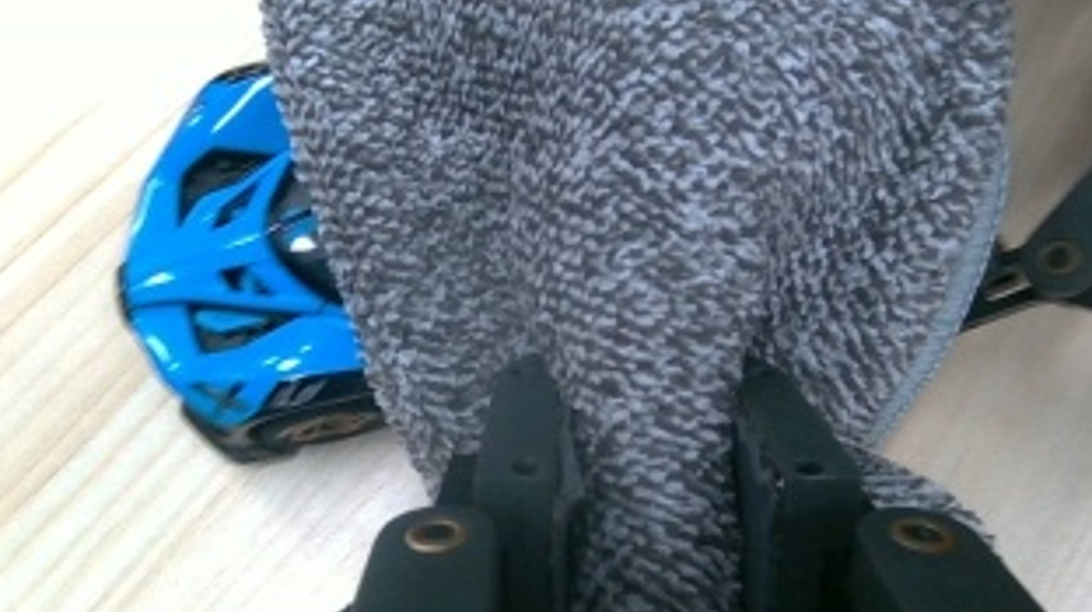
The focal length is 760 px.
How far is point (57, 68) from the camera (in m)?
0.165
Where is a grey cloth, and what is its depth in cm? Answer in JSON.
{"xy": [649, 148], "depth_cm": 8.6}
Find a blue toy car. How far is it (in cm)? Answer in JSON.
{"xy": [232, 302], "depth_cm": 12.7}
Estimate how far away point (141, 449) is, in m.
0.143
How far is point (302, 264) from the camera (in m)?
0.127
